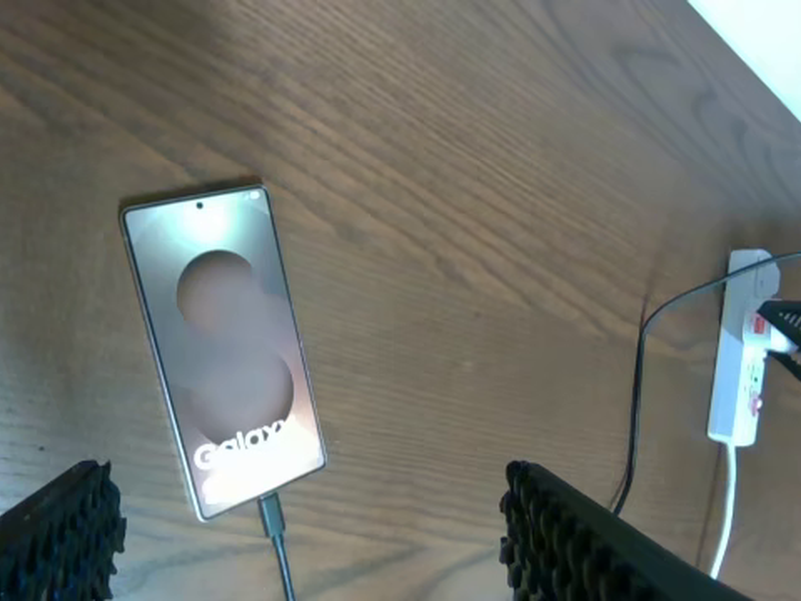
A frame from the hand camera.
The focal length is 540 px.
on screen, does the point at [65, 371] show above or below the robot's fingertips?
Above
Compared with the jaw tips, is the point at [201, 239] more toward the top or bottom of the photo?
Top
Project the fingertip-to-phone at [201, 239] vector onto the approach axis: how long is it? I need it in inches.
7.3
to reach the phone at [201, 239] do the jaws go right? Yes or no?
No
